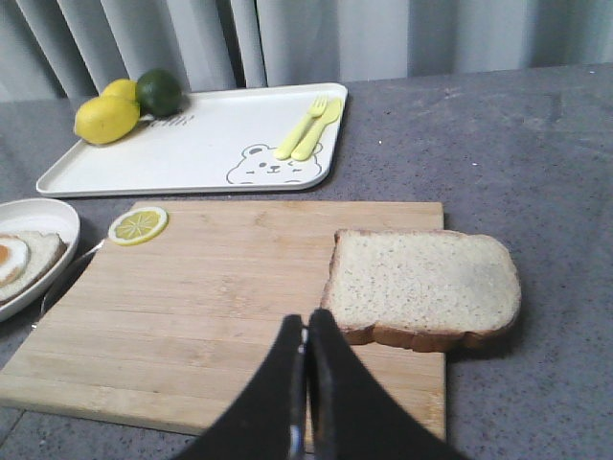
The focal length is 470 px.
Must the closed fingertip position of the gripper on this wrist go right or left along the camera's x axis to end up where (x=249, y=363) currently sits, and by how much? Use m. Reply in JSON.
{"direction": "left", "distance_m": 0.041}

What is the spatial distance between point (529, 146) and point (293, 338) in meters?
0.498

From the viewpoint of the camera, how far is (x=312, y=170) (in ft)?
1.776

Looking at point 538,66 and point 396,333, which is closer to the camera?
point 396,333

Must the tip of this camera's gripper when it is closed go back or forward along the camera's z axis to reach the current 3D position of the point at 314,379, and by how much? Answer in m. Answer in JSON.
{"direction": "back", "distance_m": 0.027}

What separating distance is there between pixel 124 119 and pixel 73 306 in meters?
0.337

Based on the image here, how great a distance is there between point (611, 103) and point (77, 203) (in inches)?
25.28

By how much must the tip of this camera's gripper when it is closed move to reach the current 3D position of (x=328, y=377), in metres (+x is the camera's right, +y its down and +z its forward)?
(0.001, -0.004, -0.034)

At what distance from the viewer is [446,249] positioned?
0.367m

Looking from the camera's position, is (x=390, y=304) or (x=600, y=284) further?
(x=600, y=284)

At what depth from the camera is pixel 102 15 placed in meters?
0.796

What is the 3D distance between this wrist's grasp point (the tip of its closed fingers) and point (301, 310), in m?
0.251

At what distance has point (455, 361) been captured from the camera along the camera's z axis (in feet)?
1.076

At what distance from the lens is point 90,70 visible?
84.8cm

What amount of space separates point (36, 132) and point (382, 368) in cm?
68.8

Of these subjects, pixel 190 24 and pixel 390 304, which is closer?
pixel 390 304

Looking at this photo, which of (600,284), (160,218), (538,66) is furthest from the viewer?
(538,66)

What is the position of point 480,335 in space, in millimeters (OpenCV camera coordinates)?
(114, 75, 306)

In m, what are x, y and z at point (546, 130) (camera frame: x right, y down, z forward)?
(0.273, -0.099, 0.535)

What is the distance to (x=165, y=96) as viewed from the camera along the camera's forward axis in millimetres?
689

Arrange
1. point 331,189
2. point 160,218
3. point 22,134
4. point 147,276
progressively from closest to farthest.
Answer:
point 147,276, point 160,218, point 331,189, point 22,134

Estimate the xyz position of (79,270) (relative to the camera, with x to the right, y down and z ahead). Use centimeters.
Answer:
(-21.7, 5.0, 46.0)

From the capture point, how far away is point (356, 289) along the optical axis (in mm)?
349

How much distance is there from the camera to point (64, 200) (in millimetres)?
577

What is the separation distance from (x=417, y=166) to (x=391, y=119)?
11.7cm

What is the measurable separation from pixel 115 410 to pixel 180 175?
1.032ft

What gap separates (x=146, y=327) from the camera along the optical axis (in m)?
0.374
